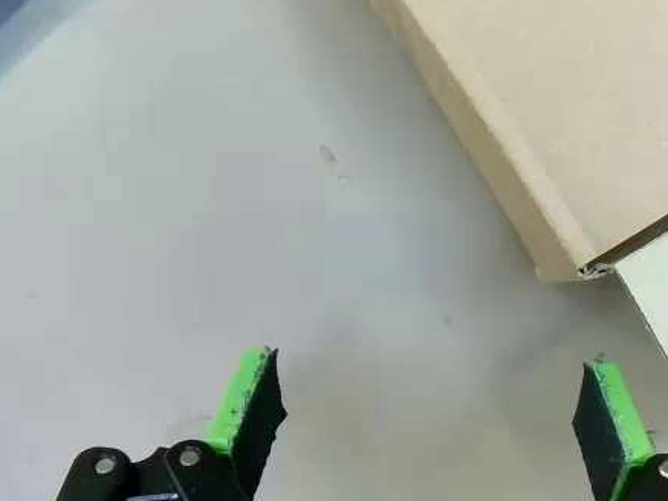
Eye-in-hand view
Operator: From the viewpoint of this shot, is the spot at pixel (x=161, y=151) under 200mm away?
Robot: No
Operator: What is the depth value of the spot at pixel (x=75, y=19)? Roughly is fine.
Robot: About 310mm
Operator: The spot at pixel (x=168, y=313) farther than the spot at pixel (x=658, y=404) by? Roughly is fine.
Robot: About 63mm
Operator: Is the spot at pixel (x=656, y=491) nearer the camera than the spot at pixel (x=225, y=316), or is it the reverse?
Robot: The spot at pixel (x=656, y=491)
Operator: The spot at pixel (x=656, y=491) to the spot at pixel (x=168, y=313), how far? Roughly is fine.
Robot: About 233mm
Operator: For this image, determine the depth of the spot at pixel (x=486, y=416). Roughly is fine.
Robot: About 222mm
